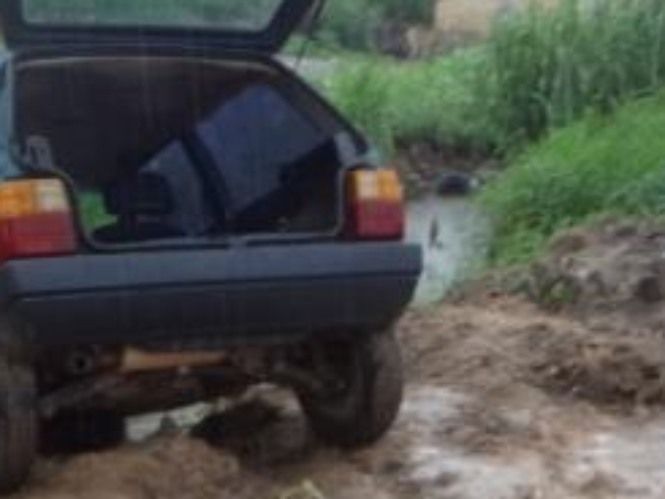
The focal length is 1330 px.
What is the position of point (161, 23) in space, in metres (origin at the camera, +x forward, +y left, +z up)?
(4.69, 0.61, 0.81)

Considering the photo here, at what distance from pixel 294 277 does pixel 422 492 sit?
801 mm

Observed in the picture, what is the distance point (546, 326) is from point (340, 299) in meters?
2.21

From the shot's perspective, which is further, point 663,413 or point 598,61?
point 598,61

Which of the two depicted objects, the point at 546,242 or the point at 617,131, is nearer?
the point at 546,242

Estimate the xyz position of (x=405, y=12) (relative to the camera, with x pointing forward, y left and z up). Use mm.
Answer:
(33929, -1830, 6012)

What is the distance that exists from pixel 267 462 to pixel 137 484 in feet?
2.09

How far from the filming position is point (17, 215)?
3.73 meters

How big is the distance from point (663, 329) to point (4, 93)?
327cm

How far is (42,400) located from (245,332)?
2.20 feet

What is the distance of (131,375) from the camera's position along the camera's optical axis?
13.4 feet

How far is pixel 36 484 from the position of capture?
4175 mm

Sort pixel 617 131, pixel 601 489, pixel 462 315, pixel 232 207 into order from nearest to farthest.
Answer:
pixel 601 489 → pixel 232 207 → pixel 462 315 → pixel 617 131

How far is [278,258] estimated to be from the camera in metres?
4.00

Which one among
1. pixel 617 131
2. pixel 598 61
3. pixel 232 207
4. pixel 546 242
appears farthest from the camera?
pixel 598 61

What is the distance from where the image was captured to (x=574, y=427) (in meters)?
4.96

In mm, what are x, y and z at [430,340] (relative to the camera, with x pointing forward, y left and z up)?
(6269, -446, -420)

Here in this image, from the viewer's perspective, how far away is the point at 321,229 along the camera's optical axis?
4.47 metres

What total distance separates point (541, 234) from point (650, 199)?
686 millimetres

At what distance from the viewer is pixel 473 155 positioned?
488 inches

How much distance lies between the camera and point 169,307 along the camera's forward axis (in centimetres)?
381

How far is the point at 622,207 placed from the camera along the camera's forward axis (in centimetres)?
852
